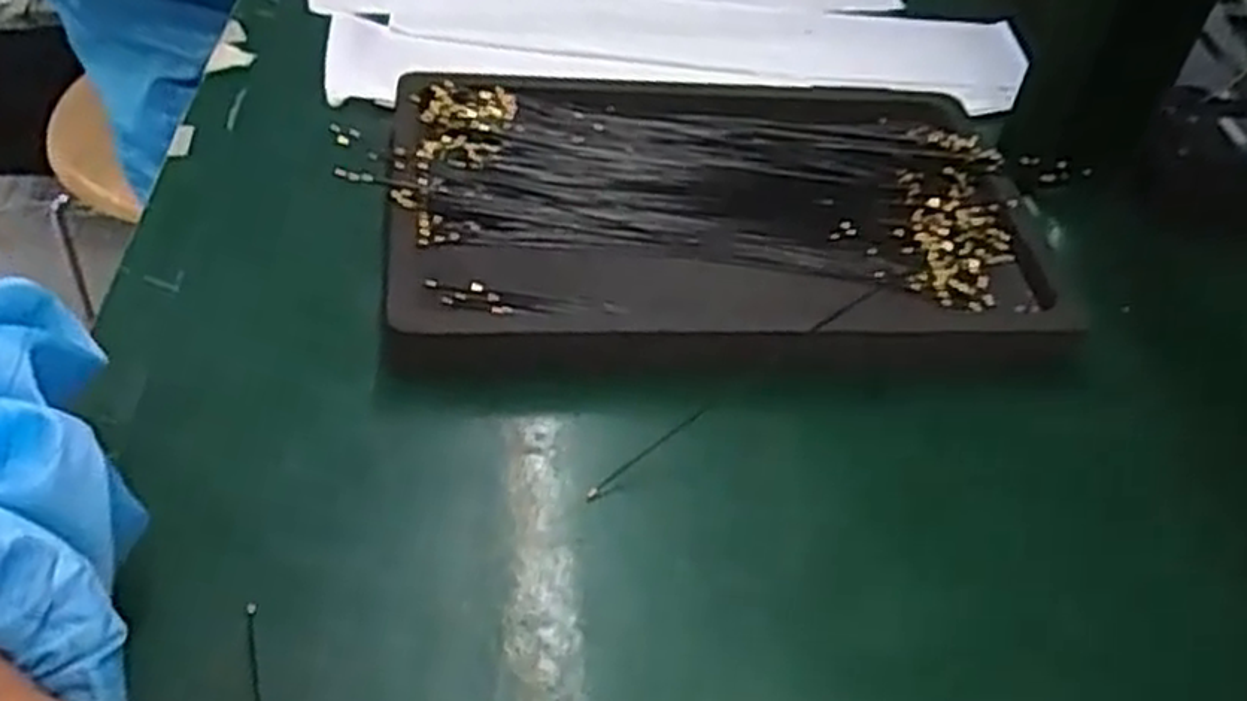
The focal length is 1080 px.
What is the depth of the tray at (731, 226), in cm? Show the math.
Edges: (383, 294), (1075, 294)
Real size ~ 26.6 cm
Size in pixels = 1075 - 383 = 692 px
Distance from the camera = focal length * real size / size in pixels = 1080 * 26.6 / 692 = 41.5 cm
